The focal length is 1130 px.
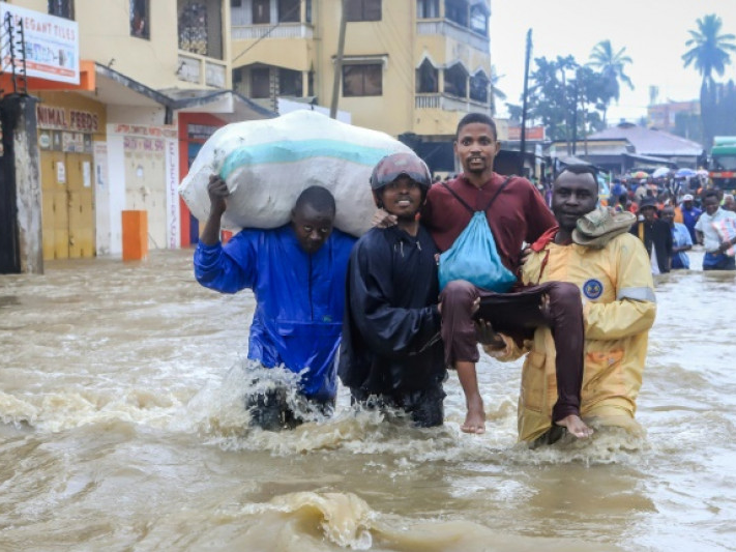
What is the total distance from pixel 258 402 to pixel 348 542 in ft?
4.30

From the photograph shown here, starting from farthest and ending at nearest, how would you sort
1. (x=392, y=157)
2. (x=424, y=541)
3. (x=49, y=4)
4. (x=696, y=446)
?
(x=49, y=4) → (x=696, y=446) → (x=392, y=157) → (x=424, y=541)

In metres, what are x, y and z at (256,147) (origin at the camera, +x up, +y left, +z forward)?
(0.57, 0.50, 5.01)

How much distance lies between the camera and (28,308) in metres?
12.2

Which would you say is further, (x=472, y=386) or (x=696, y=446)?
(x=696, y=446)

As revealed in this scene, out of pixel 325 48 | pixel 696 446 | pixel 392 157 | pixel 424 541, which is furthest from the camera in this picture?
pixel 325 48

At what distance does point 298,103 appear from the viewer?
102 ft

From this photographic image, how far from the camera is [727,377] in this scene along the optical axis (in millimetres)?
8274

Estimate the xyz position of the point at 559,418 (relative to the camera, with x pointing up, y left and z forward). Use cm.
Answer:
(-58, -77, 454)

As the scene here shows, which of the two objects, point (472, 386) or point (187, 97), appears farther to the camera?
point (187, 97)

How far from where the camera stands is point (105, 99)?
2101cm

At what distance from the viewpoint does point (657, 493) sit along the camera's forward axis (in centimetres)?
459

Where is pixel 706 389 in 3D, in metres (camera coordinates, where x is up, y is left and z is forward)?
(-0.79, -2.35, 7.76)

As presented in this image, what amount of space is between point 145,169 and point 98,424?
17.2 m

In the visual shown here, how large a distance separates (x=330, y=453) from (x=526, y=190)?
59.4 inches

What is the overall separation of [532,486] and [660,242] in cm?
1185

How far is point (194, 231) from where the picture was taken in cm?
2523

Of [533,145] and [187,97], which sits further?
[533,145]

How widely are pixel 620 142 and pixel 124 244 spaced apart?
42.5m

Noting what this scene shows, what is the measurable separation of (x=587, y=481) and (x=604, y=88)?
66233 mm

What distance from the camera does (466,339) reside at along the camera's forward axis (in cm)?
442

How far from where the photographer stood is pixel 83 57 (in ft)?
66.9

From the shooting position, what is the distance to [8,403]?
656cm
